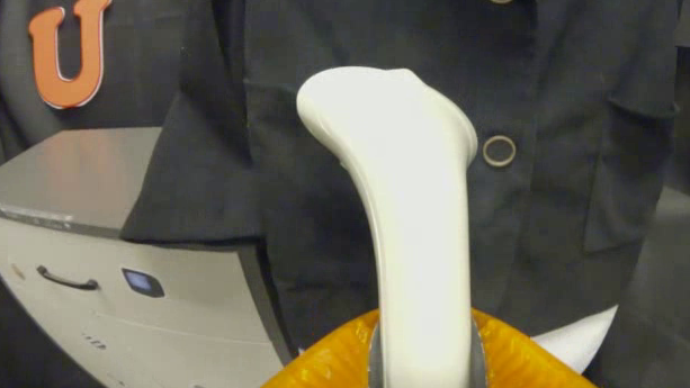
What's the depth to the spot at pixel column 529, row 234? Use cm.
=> 25.7 cm
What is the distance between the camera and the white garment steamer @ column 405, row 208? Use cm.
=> 12.1 cm
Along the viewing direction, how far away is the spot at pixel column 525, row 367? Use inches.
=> 3.4 in
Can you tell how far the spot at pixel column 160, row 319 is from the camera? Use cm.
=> 34.0 cm
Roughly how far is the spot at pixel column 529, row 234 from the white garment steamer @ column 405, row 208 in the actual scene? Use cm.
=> 18.6 cm
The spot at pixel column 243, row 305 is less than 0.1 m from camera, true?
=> no
